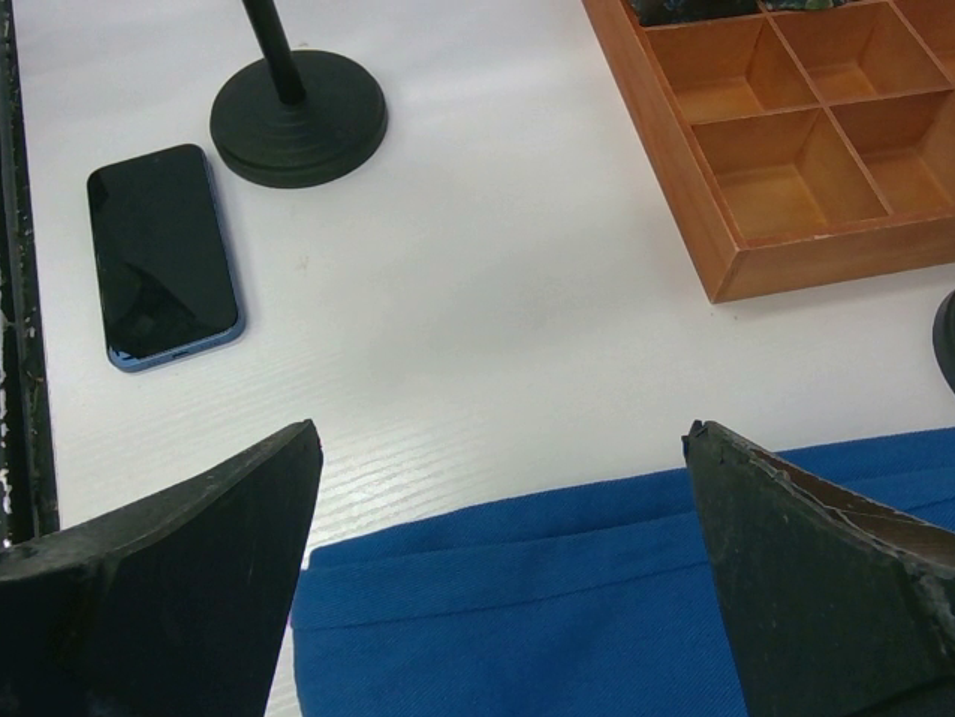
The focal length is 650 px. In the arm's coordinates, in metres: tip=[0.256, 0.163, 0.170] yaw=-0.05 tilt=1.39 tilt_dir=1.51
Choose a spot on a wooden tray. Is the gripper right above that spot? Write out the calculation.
Wooden tray: pixel (841, 175)
Where the gripper would land: (496, 555)
Offset right in the picture ≈ 0.194 m
Offset up in the picture ≈ 0.210 m
Picture right, in the arm's axes = (cos(yaw), sin(yaw)) = (cos(-0.05), sin(-0.05)) = (0.999, -0.050)
Picture up, in the arm's axes = (-sin(yaw), cos(yaw)) = (0.050, 0.999)
Move = offset right · picture right + offset up · picture up = 0.194 · (0.999, -0.050) + 0.210 · (0.050, 0.999) = (0.204, 0.200) m
Target = tip + move = (0.256, 0.163) + (0.204, 0.200) = (0.460, 0.363) m
Distance to move = √(0.204² + 0.200²) = 0.286 m
Lined up (within 0.02 m)? 0.286 ≥ 0.02, so no
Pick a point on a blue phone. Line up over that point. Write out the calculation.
Blue phone: pixel (162, 261)
Where the gripper would land: (496, 555)
Offset right in the picture ≈ -0.189 m
Offset up in the picture ≈ 0.169 m
Picture right, in the arm's axes = (cos(yaw), sin(yaw)) = (cos(-0.05), sin(-0.05)) = (0.999, -0.050)
Picture up, in the arm's axes = (-sin(yaw), cos(yaw)) = (0.050, 0.999)
Move = offset right · picture right + offset up · picture up = -0.189 · (0.999, -0.050) + 0.169 · (0.050, 0.999) = (-0.180, 0.178) m
Target = tip + move = (0.256, 0.163) + (-0.180, 0.178) = (0.076, 0.341) m
Distance to move = √((-0.180)² + 0.178²) = 0.253 m
Lined up before the move (within 0.02 m)? 0.253 ≥ 0.02, so no
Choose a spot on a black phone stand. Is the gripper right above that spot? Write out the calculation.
Black phone stand: pixel (300, 119)
Where the gripper would land: (496, 555)
Offset right in the picture ≈ -0.124 m
Offset up in the picture ≈ 0.269 m
Picture right, in the arm's axes = (cos(yaw), sin(yaw)) = (cos(-0.05), sin(-0.05)) = (0.999, -0.050)
Picture up, in the arm's axes = (-sin(yaw), cos(yaw)) = (0.050, 0.999)
Move = offset right · picture right + offset up · picture up = -0.124 · (0.999, -0.050) + 0.269 · (0.050, 0.999) = (-0.110, 0.275) m
Target = tip + move = (0.256, 0.163) + (-0.110, 0.275) = (0.146, 0.438) m
Distance to move = √((-0.110)² + 0.275²) = 0.296 m
Lined up (within 0.02 m)? 0.296 ≥ 0.02, so no
